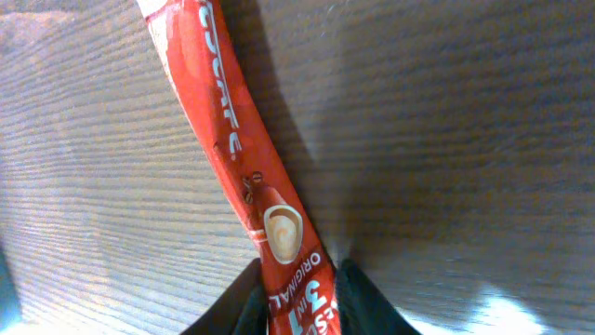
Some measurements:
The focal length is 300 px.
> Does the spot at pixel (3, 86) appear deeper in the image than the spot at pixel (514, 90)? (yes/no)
Yes
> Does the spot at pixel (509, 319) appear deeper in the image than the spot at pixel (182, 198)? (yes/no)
No
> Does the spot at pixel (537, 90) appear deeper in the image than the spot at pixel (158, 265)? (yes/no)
No
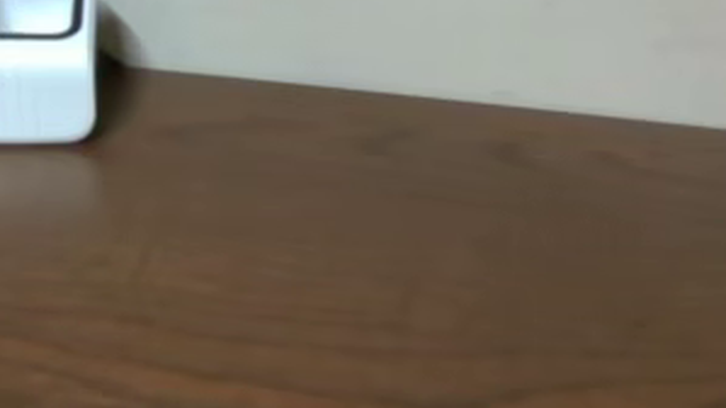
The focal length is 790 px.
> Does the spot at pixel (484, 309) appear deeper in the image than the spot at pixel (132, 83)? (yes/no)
No
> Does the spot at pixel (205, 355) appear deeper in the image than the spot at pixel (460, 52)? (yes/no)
No
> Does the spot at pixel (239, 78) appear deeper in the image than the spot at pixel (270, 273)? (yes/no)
Yes
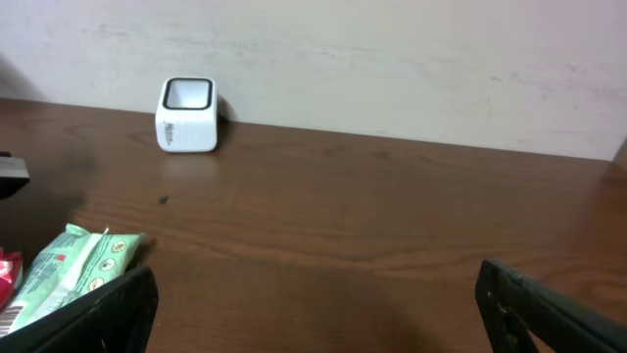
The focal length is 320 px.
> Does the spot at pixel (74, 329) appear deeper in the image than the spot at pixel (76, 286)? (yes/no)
No
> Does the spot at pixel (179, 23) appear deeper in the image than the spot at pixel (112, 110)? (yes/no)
No
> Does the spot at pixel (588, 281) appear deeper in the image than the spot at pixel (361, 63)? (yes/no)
No
